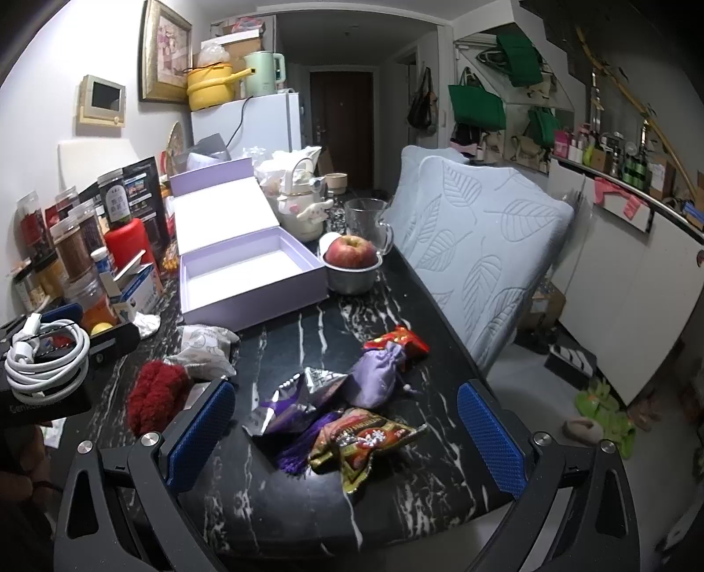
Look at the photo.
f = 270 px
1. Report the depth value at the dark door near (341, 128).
130.9 inches
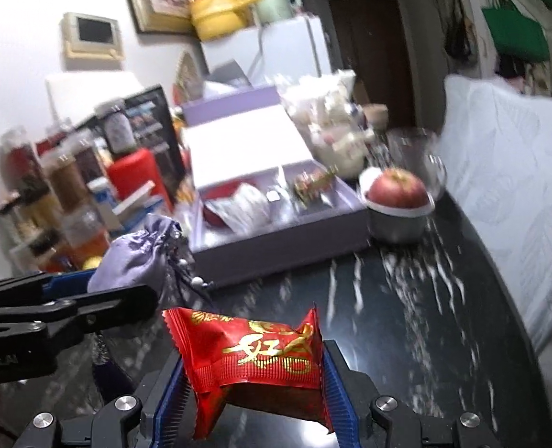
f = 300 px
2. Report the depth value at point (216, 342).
3.7 inches
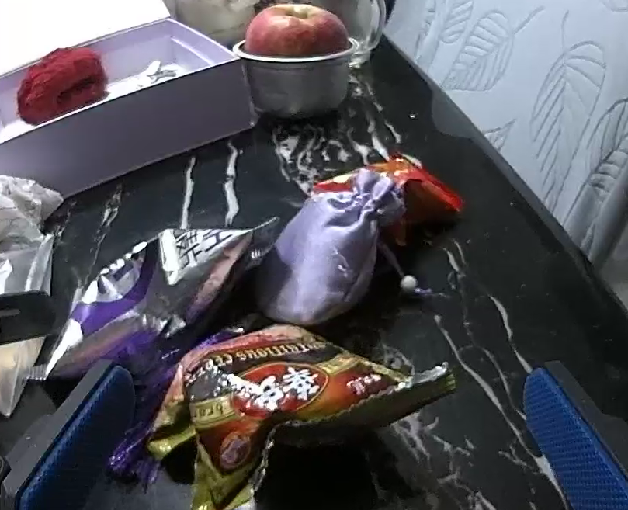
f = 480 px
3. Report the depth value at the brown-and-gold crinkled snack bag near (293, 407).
4.8 inches
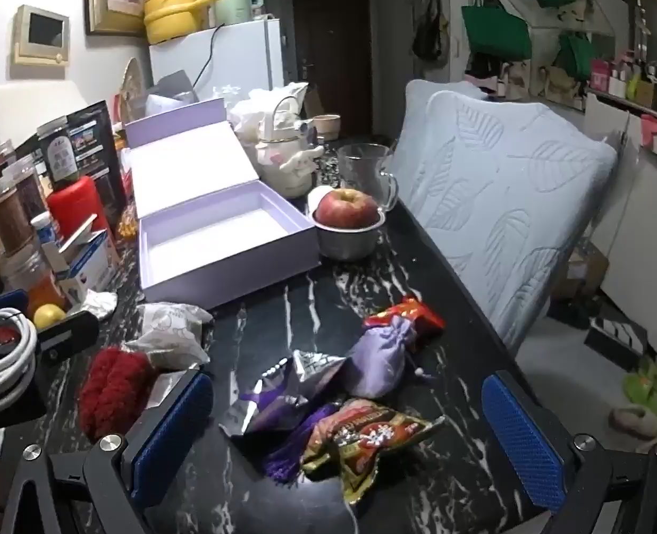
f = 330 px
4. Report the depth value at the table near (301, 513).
7.2 inches
